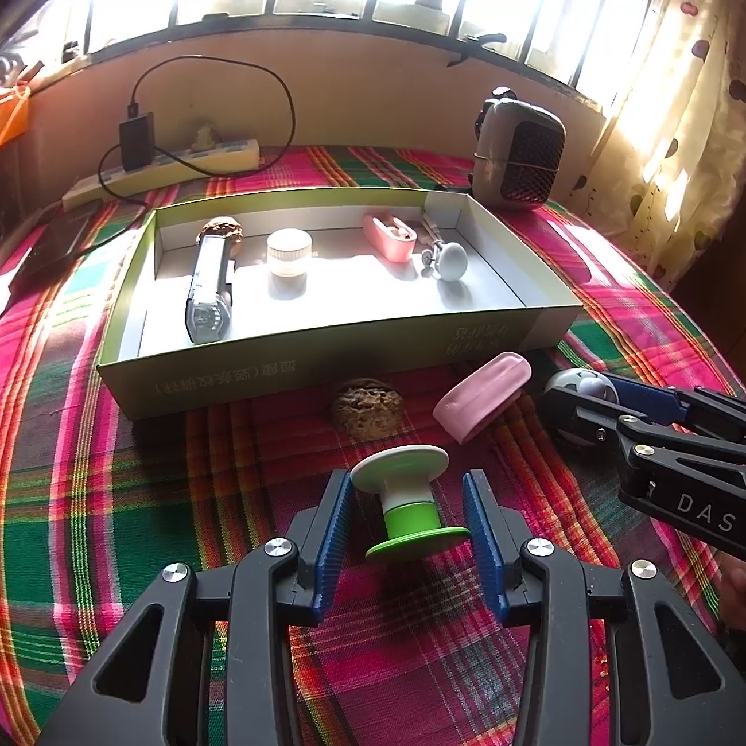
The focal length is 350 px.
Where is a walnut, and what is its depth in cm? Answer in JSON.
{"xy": [366, 410], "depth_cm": 12.6}
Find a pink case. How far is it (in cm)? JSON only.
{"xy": [475, 402], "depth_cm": 14.0}
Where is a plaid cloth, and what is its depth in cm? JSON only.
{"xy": [434, 667], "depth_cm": 9.2}
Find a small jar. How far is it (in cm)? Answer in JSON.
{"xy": [290, 244], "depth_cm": 18.7}
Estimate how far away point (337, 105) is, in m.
0.388
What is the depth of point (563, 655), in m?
0.045
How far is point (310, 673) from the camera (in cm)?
8.3
